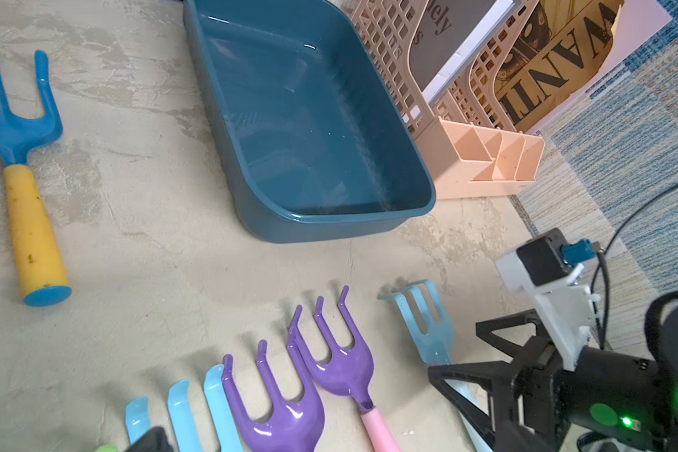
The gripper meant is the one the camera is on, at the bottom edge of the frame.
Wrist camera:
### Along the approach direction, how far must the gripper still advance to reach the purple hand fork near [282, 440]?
11.1cm

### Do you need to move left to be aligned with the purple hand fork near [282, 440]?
Yep

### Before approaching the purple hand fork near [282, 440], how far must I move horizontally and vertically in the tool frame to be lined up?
4.6cm left and 15.3cm down

